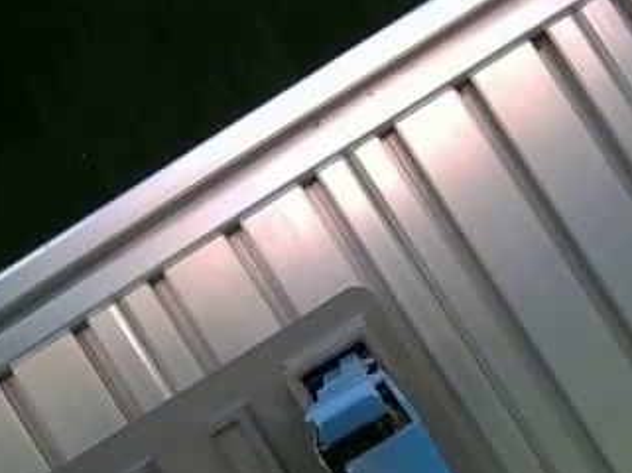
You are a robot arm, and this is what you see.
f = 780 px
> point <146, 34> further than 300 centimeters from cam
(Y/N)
N.
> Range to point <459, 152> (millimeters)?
It's 343 millimeters away.
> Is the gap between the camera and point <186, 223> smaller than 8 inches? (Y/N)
N.
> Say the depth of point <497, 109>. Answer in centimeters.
34.4 centimeters from the camera.
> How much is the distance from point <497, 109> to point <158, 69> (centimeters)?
Just about 92.0 centimeters.
